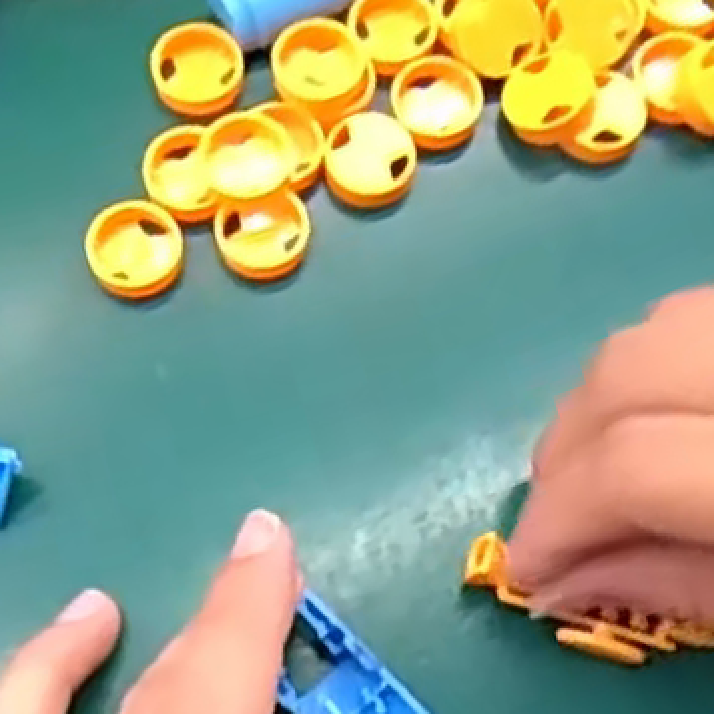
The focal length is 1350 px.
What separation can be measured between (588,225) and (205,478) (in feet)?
0.325

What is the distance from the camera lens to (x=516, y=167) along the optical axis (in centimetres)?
30.2

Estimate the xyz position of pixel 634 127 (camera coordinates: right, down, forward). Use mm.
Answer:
(58, -48, 292)

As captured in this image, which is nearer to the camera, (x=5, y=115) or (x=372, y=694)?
(x=372, y=694)

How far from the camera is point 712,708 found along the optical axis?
250 millimetres

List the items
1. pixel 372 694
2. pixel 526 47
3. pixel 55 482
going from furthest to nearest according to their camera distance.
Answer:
pixel 526 47
pixel 55 482
pixel 372 694

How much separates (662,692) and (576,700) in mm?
16

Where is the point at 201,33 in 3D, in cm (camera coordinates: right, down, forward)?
(-3.4, -7.0, 29.8)

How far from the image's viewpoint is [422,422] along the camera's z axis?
278 millimetres

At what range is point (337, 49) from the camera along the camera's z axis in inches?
11.56

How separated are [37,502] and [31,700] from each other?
2.17 inches

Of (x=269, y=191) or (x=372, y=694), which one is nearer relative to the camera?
(x=372, y=694)

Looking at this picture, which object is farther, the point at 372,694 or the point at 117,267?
the point at 117,267

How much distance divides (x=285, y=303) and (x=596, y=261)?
0.218ft

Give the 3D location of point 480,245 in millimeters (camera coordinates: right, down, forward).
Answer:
(26, -24, 294)

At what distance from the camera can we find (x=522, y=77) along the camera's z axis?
11.59 inches

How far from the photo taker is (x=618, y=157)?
29.5 centimetres

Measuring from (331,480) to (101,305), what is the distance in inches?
2.39

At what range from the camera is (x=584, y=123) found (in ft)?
0.953

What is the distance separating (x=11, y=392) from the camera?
0.896 ft

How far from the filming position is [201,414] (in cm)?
27.7

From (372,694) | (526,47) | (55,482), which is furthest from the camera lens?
(526,47)

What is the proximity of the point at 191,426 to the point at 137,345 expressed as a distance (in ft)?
0.068
